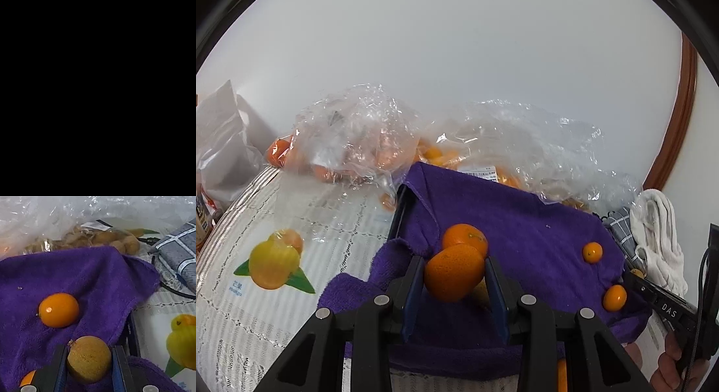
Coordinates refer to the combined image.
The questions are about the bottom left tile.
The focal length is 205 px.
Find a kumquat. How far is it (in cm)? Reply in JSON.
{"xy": [60, 310], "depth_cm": 17.6}
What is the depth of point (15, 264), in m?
0.235
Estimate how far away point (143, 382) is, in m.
0.082
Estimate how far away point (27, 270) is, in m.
0.237
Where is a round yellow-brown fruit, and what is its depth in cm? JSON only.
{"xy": [89, 364], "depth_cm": 10.1}
